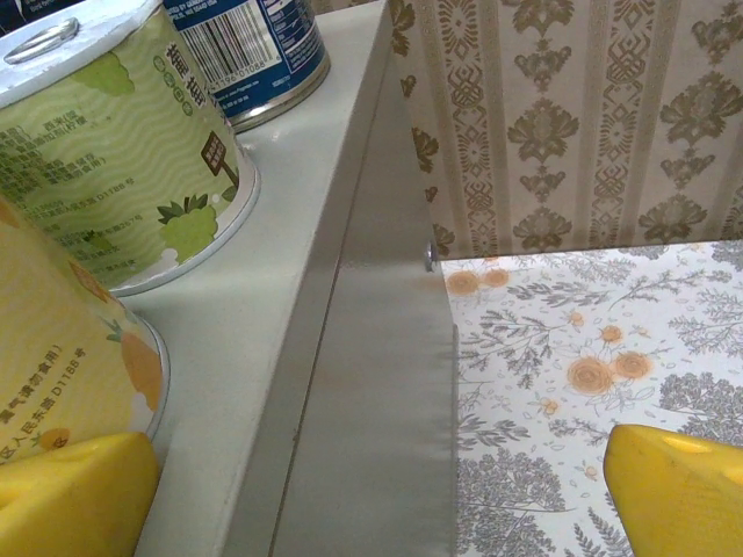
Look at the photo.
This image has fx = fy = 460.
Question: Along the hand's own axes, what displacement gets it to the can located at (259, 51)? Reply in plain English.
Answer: The fingertips will meet the can located at (259, 51) after a gripper-frame move of 46 millimetres left, 78 millimetres up and 129 millimetres forward.

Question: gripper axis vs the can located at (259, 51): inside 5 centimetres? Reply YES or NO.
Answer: NO

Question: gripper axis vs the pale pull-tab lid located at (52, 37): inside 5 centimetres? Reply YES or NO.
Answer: NO

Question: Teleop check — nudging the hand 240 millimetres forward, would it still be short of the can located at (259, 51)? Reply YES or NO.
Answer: NO

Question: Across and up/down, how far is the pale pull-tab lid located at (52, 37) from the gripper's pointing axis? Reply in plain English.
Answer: To line the gripper up with the pale pull-tab lid located at (52, 37) in its own frame, it should move 94 millimetres left and 80 millimetres up.

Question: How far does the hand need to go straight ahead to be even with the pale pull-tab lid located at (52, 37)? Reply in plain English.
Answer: In the pointing direction, the distance still to close between the jaws and the pale pull-tab lid located at (52, 37) is 79 millimetres.

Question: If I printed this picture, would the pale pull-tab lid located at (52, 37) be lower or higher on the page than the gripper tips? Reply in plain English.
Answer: The pale pull-tab lid located at (52, 37) is higher in the picture.

